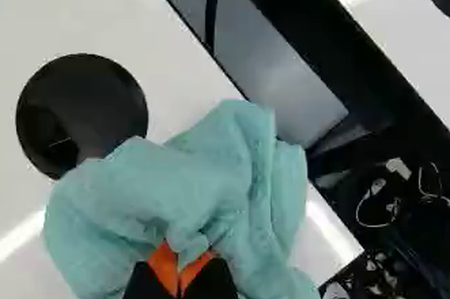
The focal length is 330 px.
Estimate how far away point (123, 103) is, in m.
0.22
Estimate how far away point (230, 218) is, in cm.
16.9
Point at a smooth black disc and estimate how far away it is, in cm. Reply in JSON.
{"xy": [59, 102], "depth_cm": 22.0}
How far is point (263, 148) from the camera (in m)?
0.18
